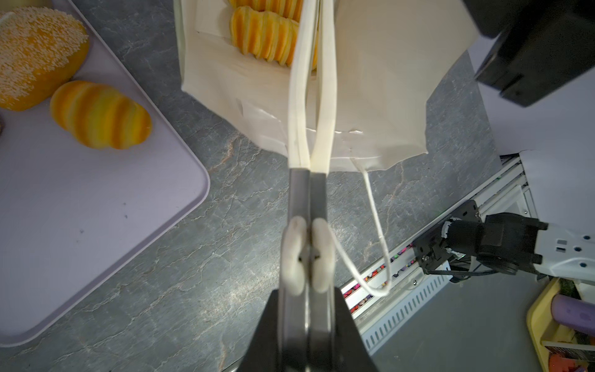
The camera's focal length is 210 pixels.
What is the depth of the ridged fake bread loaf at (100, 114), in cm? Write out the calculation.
Real span ≈ 6.6 cm
Edges: (82, 143), (116, 90)
Span in the image = √((116 − 82)² + (143 − 90)²) = 63 px
Depth = focal length × real span / span in the image = 210 × 6.6 / 63 = 22.0 cm
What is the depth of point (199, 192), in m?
0.291
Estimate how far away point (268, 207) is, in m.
0.325
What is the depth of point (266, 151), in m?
0.328
